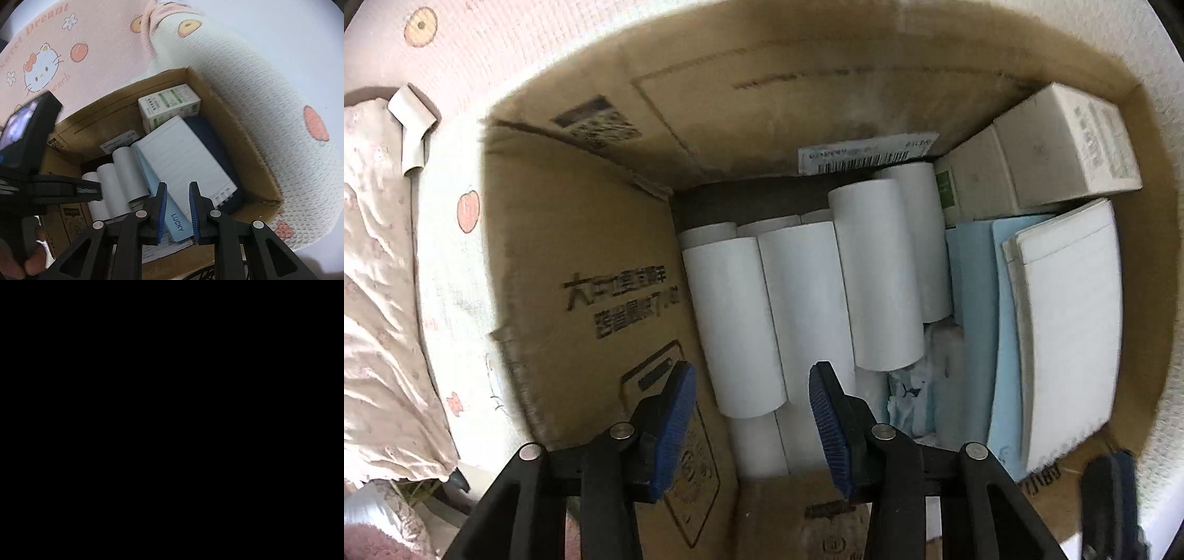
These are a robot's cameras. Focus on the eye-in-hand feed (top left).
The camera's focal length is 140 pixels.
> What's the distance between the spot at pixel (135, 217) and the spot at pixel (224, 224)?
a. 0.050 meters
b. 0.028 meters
a
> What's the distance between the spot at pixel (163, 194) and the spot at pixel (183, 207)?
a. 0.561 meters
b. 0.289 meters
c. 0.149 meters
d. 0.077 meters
d
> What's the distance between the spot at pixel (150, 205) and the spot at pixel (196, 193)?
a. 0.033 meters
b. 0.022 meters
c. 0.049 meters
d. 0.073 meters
a
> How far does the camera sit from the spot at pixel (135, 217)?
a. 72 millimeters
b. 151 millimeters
a
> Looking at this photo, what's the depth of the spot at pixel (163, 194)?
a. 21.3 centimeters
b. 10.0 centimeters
b
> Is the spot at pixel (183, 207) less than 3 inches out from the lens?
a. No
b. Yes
a
